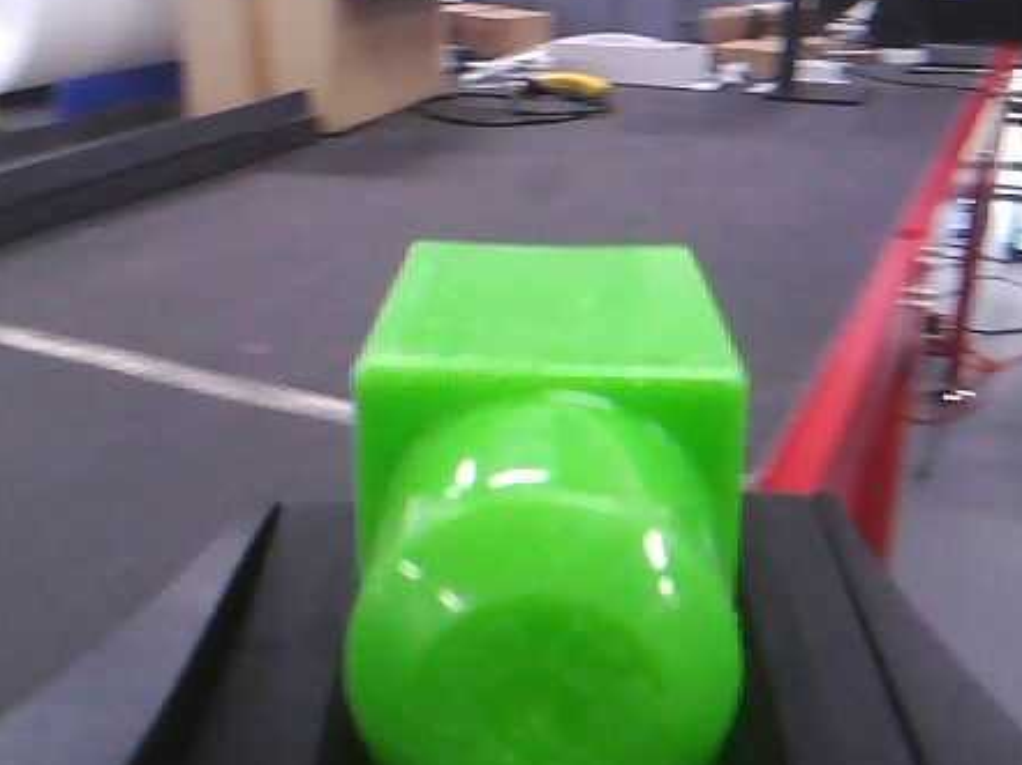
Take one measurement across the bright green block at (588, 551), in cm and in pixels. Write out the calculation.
Physical size: about 3.0 cm
Edge pixels: (361, 545), (734, 555)
Apparent size = sqrt((734 - 361)^2 + (555 - 545)^2) = 373 px
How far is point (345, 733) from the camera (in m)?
0.090
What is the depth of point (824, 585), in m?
0.102
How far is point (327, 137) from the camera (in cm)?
161.2
